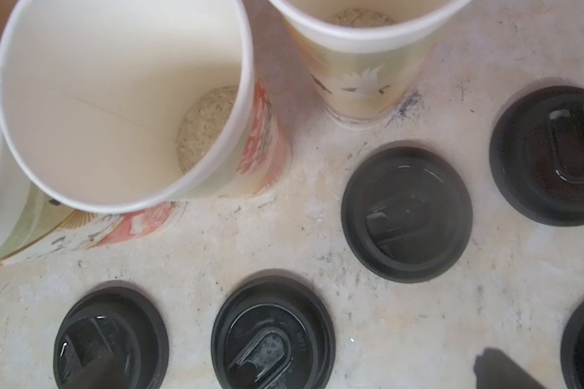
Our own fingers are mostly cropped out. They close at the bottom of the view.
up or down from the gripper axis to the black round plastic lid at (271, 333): down
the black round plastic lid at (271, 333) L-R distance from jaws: 0.02 m left
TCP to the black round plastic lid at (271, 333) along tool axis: 0.12 m
